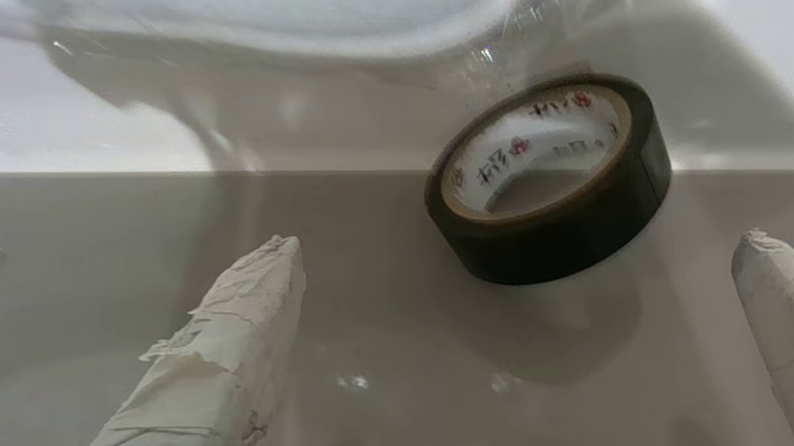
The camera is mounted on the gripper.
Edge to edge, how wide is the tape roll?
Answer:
Approximately 6.6 centimetres.
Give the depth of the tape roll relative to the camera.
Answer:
The tape roll sits about 21.3 centimetres away.
